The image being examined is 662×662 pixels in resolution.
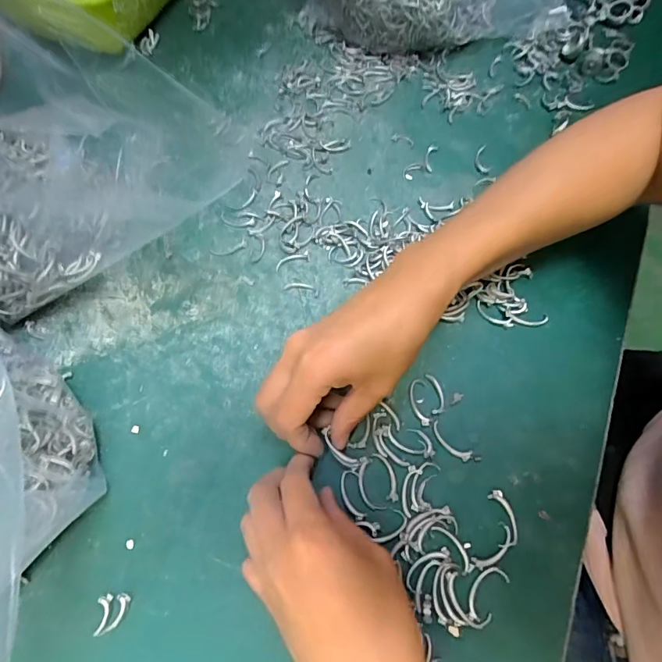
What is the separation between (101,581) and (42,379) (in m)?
0.133

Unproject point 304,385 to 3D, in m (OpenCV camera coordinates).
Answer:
(-0.014, 0.029, 0.240)

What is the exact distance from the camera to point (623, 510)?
0.318 meters

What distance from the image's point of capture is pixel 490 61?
18.45 inches

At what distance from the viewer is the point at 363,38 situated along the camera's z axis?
482 millimetres

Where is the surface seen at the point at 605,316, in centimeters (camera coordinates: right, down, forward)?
(20.4, -1.1, 33.2)

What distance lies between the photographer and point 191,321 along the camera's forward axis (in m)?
0.350

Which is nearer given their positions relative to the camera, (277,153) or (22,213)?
(22,213)

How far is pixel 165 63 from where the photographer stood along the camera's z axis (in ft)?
1.692

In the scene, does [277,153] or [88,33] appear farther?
[88,33]

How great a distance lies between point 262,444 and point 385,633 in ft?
0.460

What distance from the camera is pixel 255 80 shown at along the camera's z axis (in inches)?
19.43

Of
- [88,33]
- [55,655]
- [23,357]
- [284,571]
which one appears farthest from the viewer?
[88,33]

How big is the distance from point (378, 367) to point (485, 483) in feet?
0.370

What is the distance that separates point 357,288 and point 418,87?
254 millimetres

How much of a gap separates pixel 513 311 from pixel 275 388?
19.1 centimetres

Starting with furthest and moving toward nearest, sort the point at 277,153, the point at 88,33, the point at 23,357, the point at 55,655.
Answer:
the point at 88,33 → the point at 277,153 → the point at 23,357 → the point at 55,655

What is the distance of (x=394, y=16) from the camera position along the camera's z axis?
0.446 metres

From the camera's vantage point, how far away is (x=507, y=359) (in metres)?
0.323

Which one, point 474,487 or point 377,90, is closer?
point 474,487

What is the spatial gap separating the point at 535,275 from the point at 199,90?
1.309ft

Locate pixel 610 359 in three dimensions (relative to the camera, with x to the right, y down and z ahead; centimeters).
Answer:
(19.7, 2.0, 31.6)

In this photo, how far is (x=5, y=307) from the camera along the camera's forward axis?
1.080 ft
